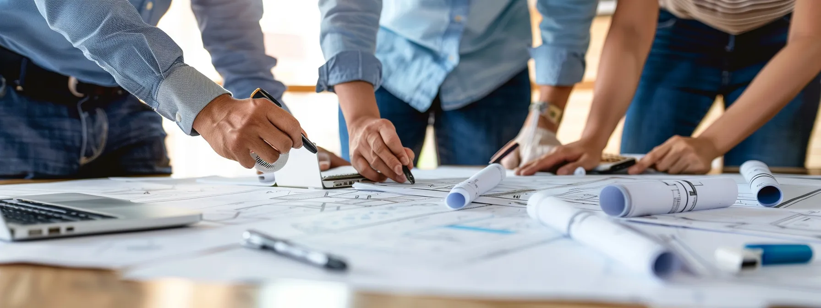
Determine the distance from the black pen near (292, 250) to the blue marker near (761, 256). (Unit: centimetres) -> 56.2 cm
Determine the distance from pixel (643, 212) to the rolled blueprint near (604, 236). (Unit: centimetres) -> 29.7 cm
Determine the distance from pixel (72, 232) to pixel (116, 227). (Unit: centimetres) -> 5.7 cm
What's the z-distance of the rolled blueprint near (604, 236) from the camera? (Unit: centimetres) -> 85.3 cm
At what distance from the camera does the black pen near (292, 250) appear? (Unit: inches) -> 32.6 in
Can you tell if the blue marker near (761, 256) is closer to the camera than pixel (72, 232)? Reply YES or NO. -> YES
